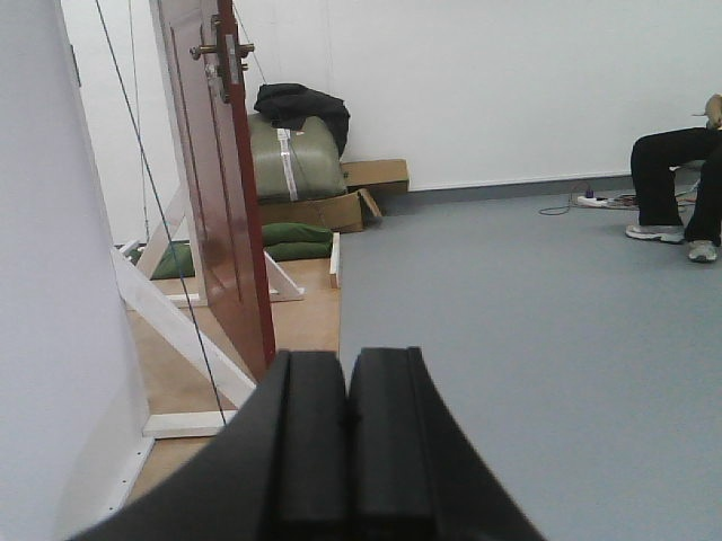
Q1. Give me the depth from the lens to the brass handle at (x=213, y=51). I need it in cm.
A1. 148 cm.

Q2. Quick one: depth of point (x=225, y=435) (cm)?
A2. 9 cm.

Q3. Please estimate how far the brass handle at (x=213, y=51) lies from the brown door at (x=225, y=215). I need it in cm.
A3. 57 cm.

